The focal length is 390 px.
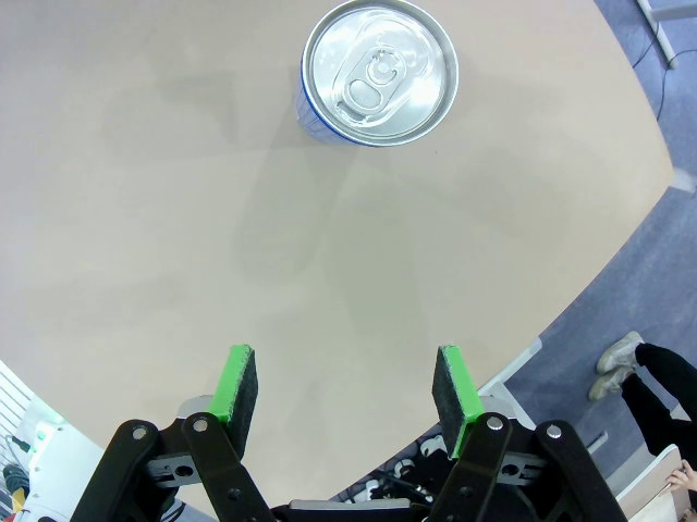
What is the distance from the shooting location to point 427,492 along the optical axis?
122.7 centimetres

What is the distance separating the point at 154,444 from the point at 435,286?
23.6 cm

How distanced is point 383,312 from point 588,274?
193mm

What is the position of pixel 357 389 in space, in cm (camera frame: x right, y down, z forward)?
(0.6, 9.7, 30.7)

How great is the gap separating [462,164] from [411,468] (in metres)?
1.361

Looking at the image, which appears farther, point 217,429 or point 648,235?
point 648,235

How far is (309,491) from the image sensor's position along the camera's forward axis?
1.109 ft

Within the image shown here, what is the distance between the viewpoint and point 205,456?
0.079 metres

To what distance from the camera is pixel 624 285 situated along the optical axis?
4.575ft

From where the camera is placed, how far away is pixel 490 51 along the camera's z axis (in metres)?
0.238

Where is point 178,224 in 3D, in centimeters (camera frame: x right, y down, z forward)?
(-11.6, -3.0, 24.5)

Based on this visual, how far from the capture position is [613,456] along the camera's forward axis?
1.809 metres

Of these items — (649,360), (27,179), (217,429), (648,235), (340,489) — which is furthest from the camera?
(648,235)

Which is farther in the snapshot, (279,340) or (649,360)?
(649,360)

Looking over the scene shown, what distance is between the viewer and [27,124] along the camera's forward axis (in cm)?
20.1

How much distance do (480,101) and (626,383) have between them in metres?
1.718

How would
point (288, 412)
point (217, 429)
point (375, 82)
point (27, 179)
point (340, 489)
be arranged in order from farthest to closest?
point (340, 489)
point (288, 412)
point (27, 179)
point (375, 82)
point (217, 429)

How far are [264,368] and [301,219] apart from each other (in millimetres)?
117

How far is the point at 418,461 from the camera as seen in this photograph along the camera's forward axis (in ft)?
4.406

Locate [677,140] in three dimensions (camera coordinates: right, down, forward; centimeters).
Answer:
(144.8, -57.0, 123.5)

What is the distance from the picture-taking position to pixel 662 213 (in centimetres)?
132.8

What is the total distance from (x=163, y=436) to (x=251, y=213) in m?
0.180

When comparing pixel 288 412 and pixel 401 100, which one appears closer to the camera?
pixel 401 100
